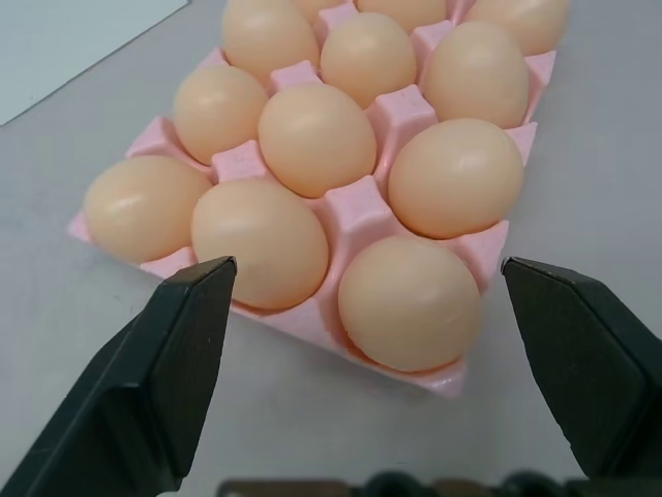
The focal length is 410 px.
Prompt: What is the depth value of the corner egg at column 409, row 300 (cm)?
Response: Looks like 10.1 centimeters.

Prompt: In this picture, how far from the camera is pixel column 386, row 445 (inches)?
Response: 4.7 inches, roughly.

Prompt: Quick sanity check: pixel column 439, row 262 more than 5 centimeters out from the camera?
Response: Yes.

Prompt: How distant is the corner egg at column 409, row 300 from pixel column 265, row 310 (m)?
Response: It comes to 0.043 meters.

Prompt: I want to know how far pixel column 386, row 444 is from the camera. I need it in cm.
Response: About 11.9 centimeters.

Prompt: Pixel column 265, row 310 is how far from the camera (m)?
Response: I'd estimate 0.120 meters.

